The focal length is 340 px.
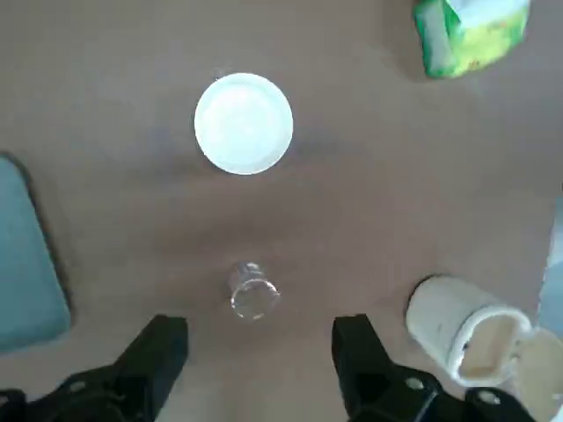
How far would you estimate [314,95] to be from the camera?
0.464 m

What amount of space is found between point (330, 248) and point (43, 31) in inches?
17.70

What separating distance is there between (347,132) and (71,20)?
1.179 feet

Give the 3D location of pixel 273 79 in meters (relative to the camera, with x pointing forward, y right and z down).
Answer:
(0.444, -0.015, -0.177)

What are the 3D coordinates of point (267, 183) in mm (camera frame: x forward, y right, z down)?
(479, -23, -44)

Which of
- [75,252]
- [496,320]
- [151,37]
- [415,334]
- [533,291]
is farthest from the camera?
[533,291]

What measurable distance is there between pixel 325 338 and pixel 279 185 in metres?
0.278

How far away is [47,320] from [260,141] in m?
0.364

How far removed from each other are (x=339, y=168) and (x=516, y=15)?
0.299m

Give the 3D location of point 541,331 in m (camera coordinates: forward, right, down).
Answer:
(0.481, 0.366, 0.166)

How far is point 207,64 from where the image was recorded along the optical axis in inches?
16.47

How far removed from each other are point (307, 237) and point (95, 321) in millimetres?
320

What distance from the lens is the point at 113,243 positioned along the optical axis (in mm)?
444

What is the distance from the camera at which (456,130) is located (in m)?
0.538

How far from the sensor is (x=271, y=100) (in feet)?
1.376

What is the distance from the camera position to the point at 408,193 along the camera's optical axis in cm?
54.5

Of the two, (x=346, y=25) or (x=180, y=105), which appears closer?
(x=180, y=105)

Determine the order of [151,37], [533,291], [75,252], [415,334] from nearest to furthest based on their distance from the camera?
1. [151,37]
2. [75,252]
3. [415,334]
4. [533,291]

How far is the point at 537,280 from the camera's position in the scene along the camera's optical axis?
0.679 m

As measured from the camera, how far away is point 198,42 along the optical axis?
40.9 cm

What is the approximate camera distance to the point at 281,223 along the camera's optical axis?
0.500 metres

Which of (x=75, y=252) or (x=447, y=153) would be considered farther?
(x=447, y=153)
